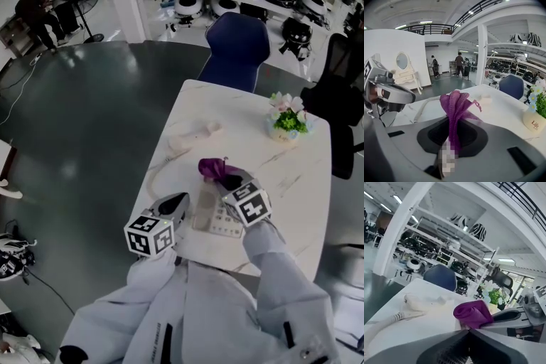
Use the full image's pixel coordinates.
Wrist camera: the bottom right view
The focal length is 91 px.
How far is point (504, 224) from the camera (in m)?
2.200
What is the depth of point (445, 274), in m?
1.172
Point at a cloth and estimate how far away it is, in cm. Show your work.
Location: (471, 314)
Opposite edges: (459, 320), (488, 308)
Size in pixels = √((488 - 459)² + (320 - 308)²) = 31 px
True size ≈ 6.9 cm
Distance = focal length × true size / size in pixels = 91 × 6.9 / 31 = 20.3 cm
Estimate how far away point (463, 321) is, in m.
0.198
